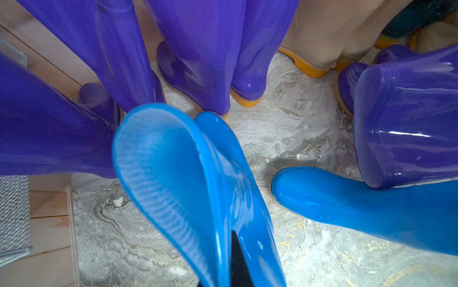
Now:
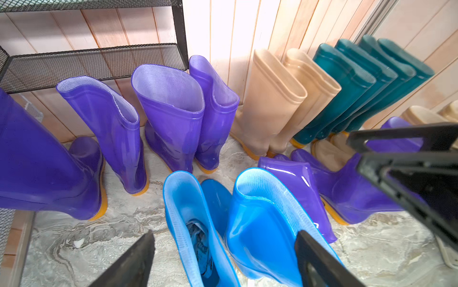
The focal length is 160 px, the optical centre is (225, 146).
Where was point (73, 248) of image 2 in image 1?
[115, 207]
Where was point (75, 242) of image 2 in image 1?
[115, 201]
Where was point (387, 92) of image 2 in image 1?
out of view
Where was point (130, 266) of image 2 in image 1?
on the gripper
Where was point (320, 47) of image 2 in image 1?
out of view
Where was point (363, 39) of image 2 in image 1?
out of view
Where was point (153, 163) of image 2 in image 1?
[177, 104]
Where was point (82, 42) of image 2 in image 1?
out of view
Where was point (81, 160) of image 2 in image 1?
[91, 109]
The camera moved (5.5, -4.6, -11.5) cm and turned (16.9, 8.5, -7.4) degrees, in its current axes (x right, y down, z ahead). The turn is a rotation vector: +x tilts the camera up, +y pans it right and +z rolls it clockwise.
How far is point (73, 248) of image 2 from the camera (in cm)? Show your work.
Same point in image 1: (115, 207)
Lens distortion: small, but non-square pixels can throw off triangulation
Estimated depth ≈ 36.7 cm
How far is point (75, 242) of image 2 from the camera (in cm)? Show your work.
Same point in image 1: (115, 201)
Lens distortion: small, but non-square pixels can throw off triangulation
Estimated depth ≈ 37.3 cm
